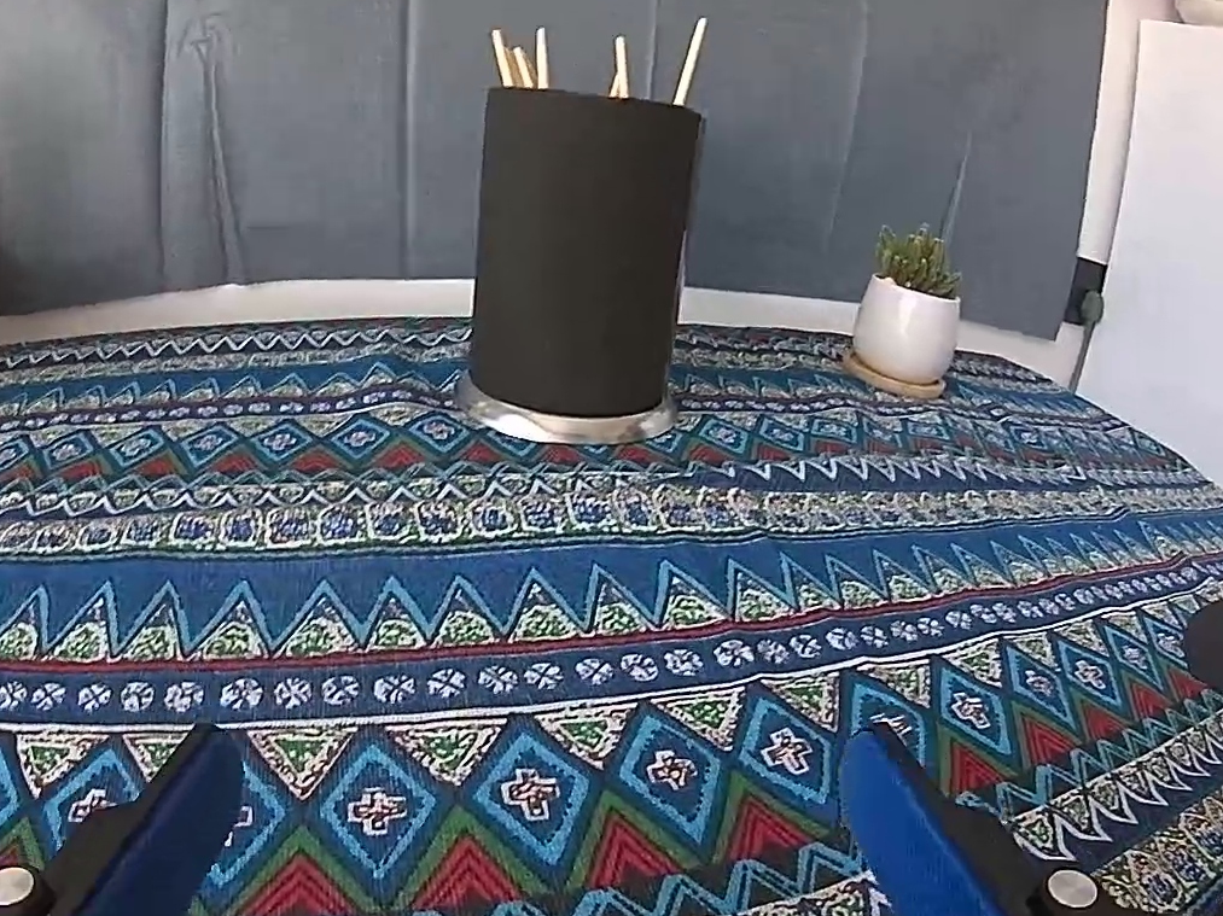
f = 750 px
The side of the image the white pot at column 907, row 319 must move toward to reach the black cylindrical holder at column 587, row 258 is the left.
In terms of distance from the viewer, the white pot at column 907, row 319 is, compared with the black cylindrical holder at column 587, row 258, farther.
